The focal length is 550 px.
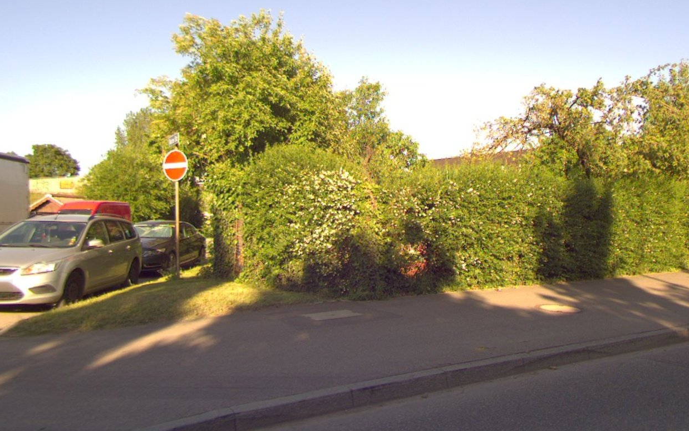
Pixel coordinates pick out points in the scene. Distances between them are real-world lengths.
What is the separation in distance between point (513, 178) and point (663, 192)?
17.4 feet

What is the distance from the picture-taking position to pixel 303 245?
9509 millimetres

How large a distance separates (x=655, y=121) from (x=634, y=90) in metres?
1.01

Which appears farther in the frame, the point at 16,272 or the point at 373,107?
the point at 373,107

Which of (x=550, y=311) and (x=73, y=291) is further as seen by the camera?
(x=73, y=291)

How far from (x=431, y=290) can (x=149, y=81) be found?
968 centimetres

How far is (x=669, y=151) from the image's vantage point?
11755 millimetres

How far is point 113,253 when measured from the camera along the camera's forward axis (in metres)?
10.5

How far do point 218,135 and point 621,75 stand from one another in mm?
9531

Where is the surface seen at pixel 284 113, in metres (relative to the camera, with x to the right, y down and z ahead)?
(-1.47, -2.41, 13.49)

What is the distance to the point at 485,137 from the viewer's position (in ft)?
37.9

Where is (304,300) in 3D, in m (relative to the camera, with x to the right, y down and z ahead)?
(-0.63, 1.29, 8.71)

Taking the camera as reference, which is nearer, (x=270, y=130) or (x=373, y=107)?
(x=270, y=130)

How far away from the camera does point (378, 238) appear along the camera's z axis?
30.4ft

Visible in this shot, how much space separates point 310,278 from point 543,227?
4.70 metres

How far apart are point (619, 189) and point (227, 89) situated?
9230mm

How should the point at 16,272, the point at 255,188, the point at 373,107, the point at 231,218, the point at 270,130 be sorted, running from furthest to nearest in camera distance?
the point at 373,107
the point at 270,130
the point at 231,218
the point at 255,188
the point at 16,272

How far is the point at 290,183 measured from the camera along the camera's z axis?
943cm

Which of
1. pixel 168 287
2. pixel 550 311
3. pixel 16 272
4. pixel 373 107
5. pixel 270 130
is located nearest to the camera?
pixel 550 311

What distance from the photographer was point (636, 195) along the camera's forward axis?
487 inches

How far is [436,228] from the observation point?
961 cm

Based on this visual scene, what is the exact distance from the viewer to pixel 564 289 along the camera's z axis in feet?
31.6

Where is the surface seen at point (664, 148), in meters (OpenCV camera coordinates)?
(6.94, -1.39, 11.67)
